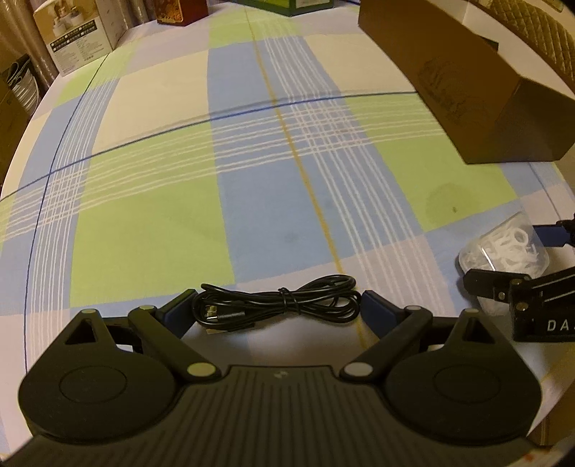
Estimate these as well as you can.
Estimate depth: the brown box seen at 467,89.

18.3 centimeters

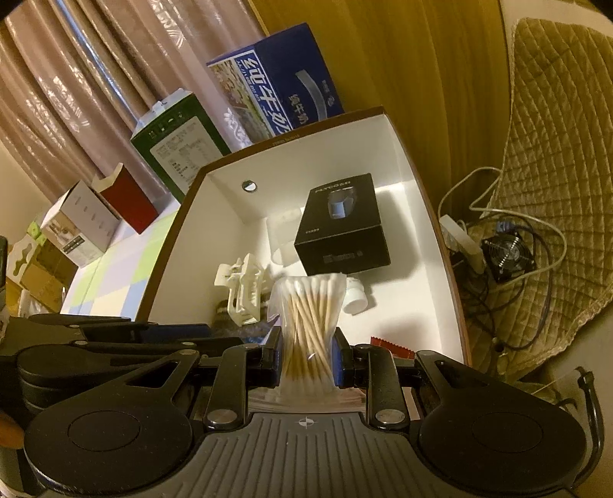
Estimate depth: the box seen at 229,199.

38.7 centimeters

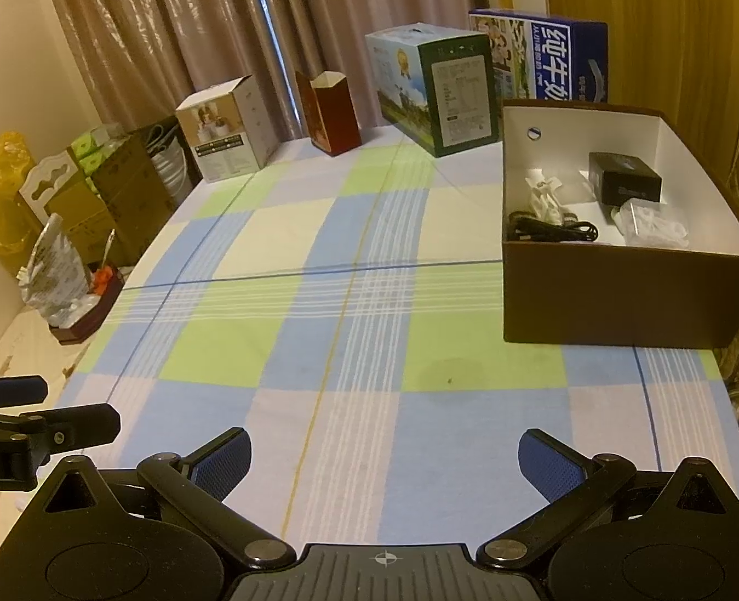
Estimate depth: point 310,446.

33.2 centimeters

